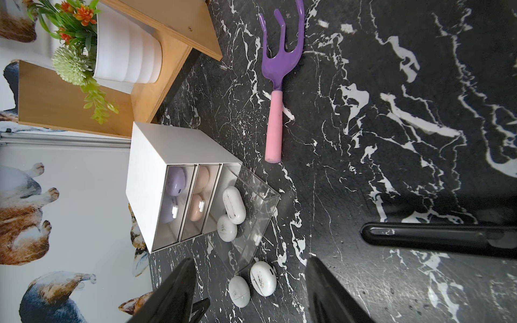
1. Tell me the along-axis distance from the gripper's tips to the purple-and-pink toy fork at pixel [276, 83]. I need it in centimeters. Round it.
Around 24cm.
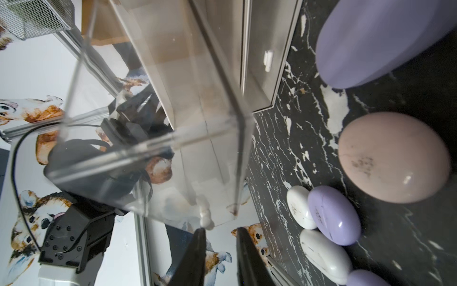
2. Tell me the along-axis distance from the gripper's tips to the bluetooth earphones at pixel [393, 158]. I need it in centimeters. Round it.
Around 1cm.
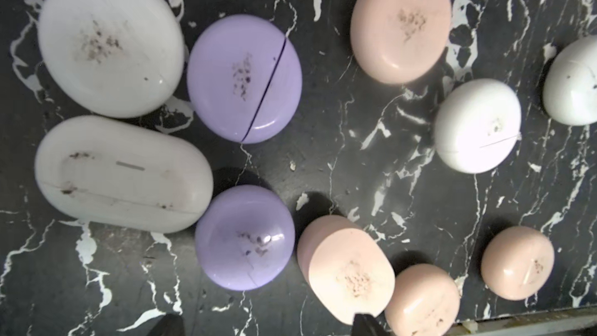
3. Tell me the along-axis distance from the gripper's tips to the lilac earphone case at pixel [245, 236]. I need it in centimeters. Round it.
Around 4cm.
